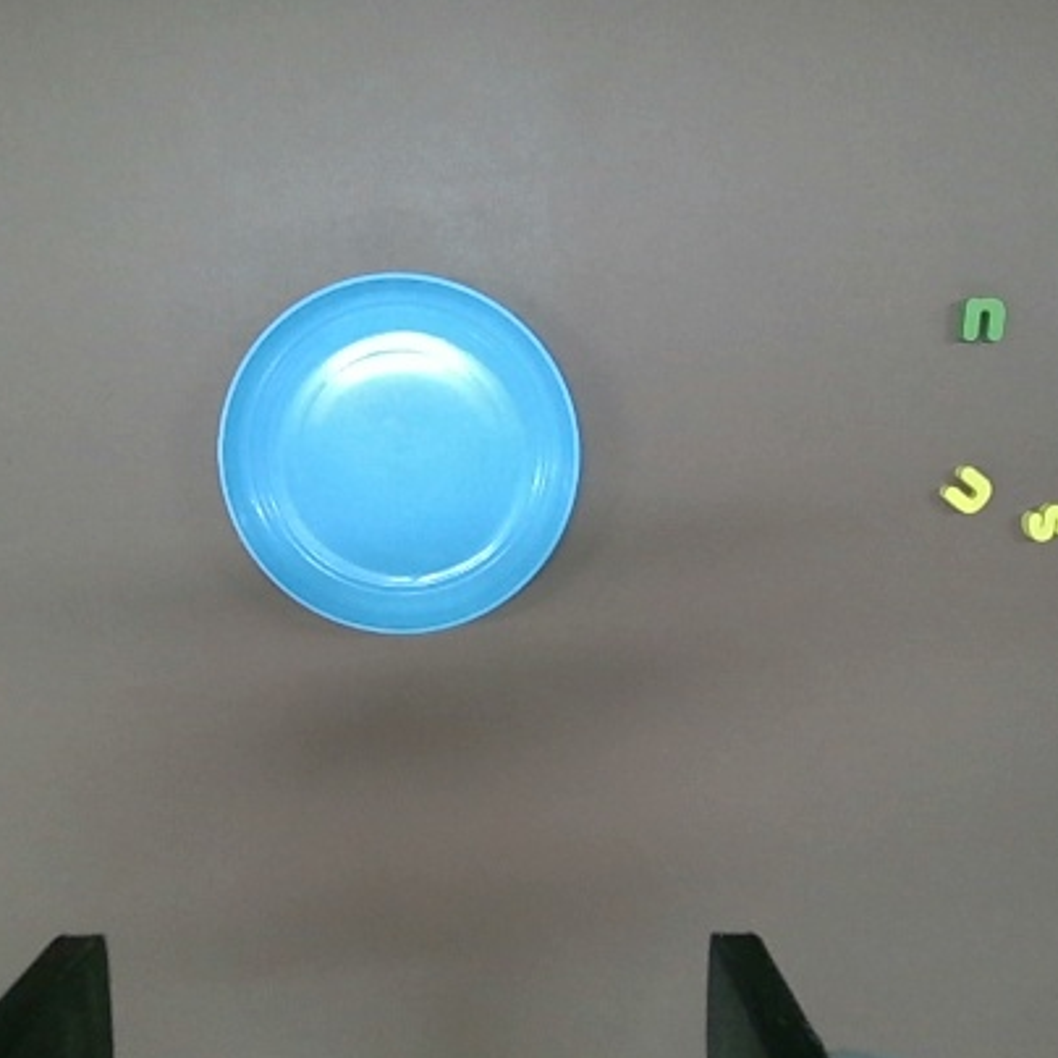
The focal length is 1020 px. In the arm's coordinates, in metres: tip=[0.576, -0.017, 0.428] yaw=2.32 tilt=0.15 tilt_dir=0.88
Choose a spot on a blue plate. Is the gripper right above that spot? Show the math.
Blue plate: pixel (401, 430)
Going straight down, the gripper lands at: (442, 502)
Offset right in the picture ~ -0.022 m
Offset up in the picture ~ 0.041 m
Picture right, in the arm's axes = (cos(yaw), sin(yaw)) = (cos(2.32), sin(2.32)) = (-0.681, 0.732)
Picture up, in the arm's axes = (-sin(yaw), cos(yaw)) = (-0.732, -0.681)
Move = offset right * picture right + offset up * picture up = -0.022 * (-0.681, 0.732) + 0.041 * (-0.732, -0.681) = (-0.015, -0.044) m
Goal = tip + move = (0.576, -0.017) + (-0.015, -0.044) = (0.561, -0.061) m
Length of the move = sqrt((-0.015)**2 + (-0.044)**2) = 0.046 m
Lined up (within 0.02 m)? 0.046 >= 0.02, so no
